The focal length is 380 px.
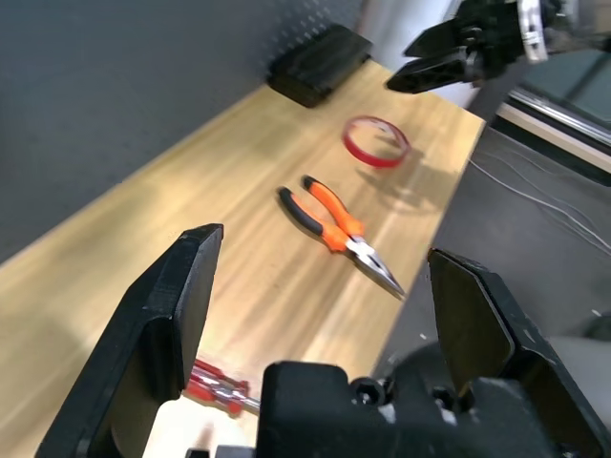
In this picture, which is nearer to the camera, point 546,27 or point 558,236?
point 546,27

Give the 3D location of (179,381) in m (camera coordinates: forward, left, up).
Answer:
(0.086, 0.027, -0.035)

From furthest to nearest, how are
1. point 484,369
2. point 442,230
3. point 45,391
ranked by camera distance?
point 442,230
point 45,391
point 484,369

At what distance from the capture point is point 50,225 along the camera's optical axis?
314 mm

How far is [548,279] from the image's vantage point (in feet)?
4.14

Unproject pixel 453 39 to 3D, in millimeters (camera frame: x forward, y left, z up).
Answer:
(341, -140, 173)

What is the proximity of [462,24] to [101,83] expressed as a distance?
30.5 cm

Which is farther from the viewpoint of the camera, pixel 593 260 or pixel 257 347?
pixel 593 260

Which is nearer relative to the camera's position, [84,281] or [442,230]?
[84,281]

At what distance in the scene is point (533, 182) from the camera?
1575mm

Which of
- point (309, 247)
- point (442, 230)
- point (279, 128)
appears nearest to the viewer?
point (309, 247)

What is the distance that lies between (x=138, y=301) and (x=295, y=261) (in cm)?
27.4

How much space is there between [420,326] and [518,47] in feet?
2.71

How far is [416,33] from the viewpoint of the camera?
2.721 ft

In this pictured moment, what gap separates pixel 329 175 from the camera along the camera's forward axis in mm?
436

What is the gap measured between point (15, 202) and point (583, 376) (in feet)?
1.57

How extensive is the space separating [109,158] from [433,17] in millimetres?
752

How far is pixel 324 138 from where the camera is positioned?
1.557ft

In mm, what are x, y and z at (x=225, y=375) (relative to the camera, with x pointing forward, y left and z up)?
(276, 55, -107)

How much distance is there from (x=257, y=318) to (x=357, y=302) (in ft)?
0.30

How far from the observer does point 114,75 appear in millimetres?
292

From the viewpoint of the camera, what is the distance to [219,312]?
307 millimetres

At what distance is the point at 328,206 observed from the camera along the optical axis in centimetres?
39.9
